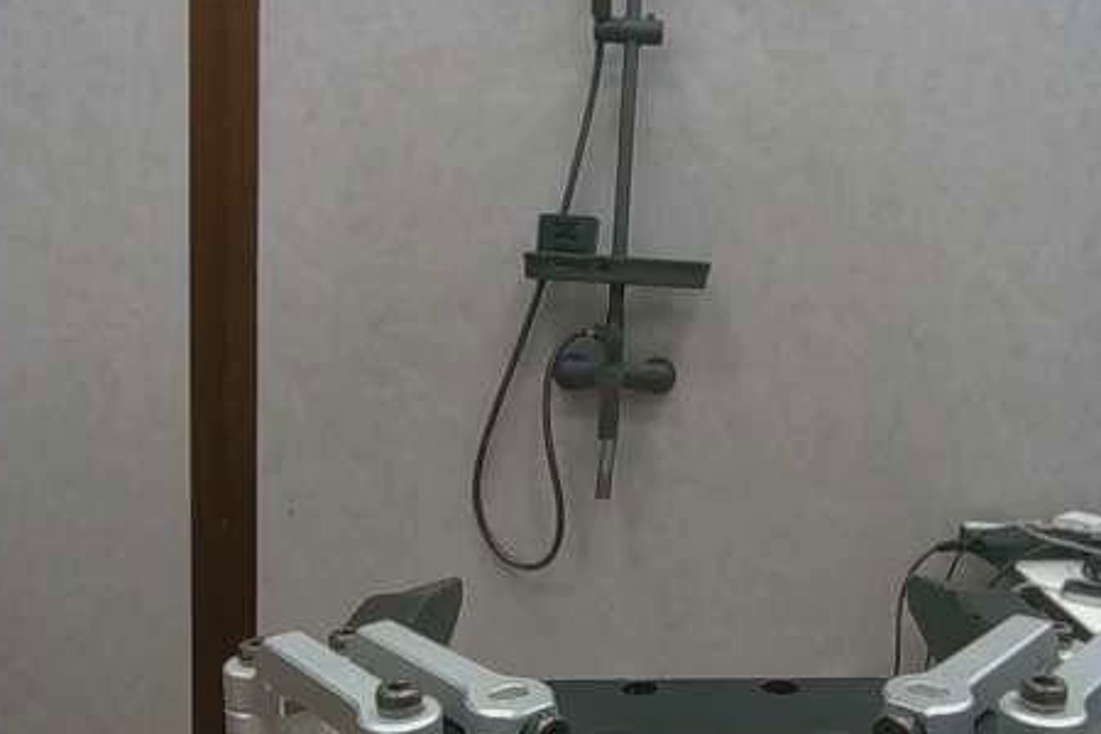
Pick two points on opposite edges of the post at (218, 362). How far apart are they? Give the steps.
Actual span: about 4.8 cm
Endpoints: (192, 362), (255, 362)
Apparent span = 255 - 192 = 63 px
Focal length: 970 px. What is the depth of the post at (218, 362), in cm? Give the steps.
Distance from the camera = focal length * actual span / apparent span = 970 * 4.8 / 63 = 73.9 cm
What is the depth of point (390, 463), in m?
1.61
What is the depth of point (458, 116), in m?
1.55
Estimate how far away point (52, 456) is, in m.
1.63
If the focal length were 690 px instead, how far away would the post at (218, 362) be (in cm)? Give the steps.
Distance from the camera = focal length * actual span / apparent span = 690 * 4.8 / 63 = 52.6 cm
